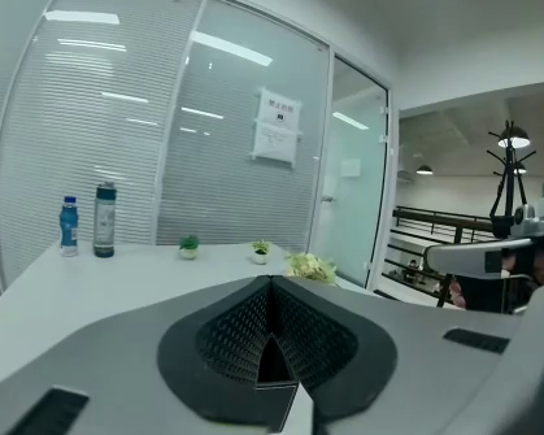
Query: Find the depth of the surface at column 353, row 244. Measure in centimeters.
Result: Approximately 208.1 centimeters.
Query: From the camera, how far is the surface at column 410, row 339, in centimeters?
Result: Approximately 5.0 centimeters.
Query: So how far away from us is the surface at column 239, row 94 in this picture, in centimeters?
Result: Approximately 108.4 centimeters.
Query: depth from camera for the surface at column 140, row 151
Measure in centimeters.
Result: Approximately 91.2 centimeters.
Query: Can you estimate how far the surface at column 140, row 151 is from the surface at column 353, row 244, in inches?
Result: Approximately 82.5 inches.
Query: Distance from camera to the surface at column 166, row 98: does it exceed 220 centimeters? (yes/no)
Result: No.
